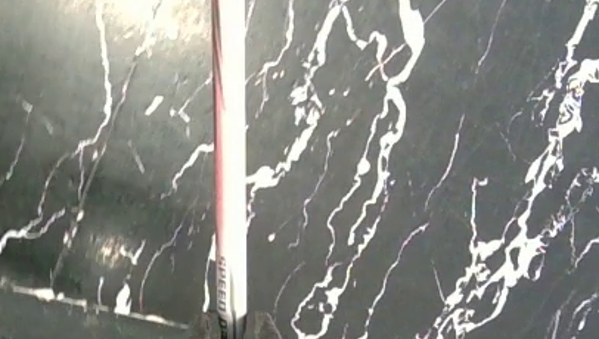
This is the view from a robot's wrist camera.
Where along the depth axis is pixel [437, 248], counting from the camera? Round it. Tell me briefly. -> The estimated depth of pixel [437, 248] from the camera is 14 in.
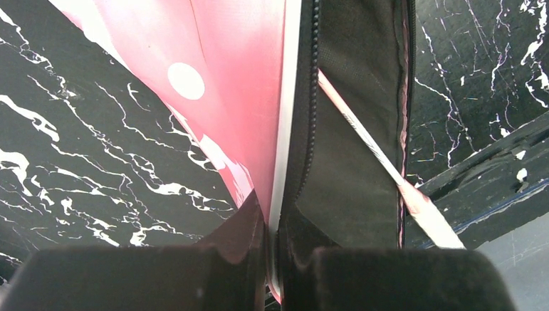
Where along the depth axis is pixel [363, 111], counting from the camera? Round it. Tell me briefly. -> The estimated depth of pixel [363, 111] from the camera is 11 in.
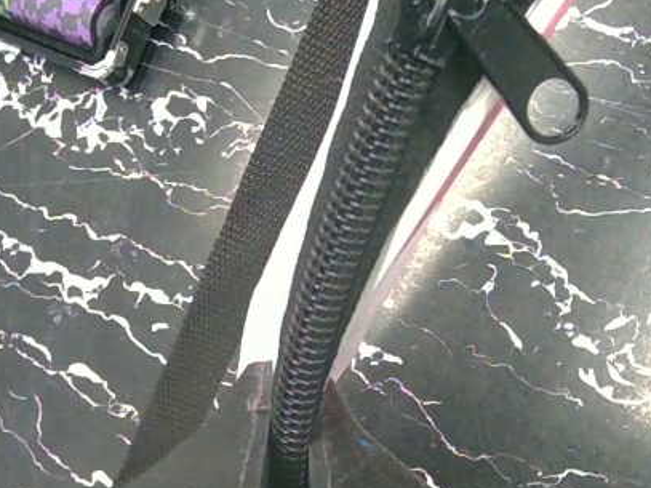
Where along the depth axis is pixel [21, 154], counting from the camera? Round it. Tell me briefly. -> The estimated depth of pixel [21, 154] from the camera is 19 in.
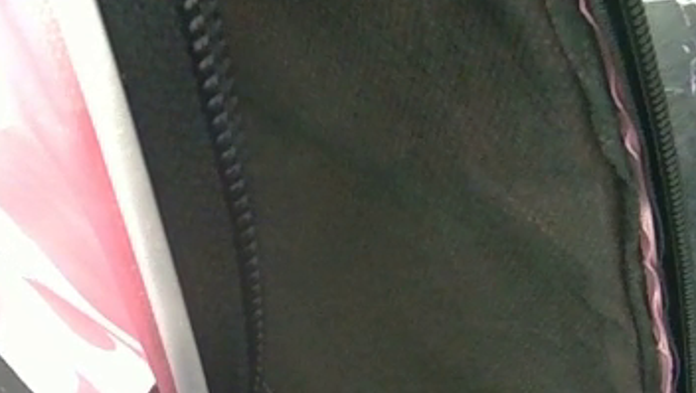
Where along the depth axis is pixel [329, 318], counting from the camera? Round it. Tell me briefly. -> The estimated depth of pixel [329, 318] from the camera is 10 in.
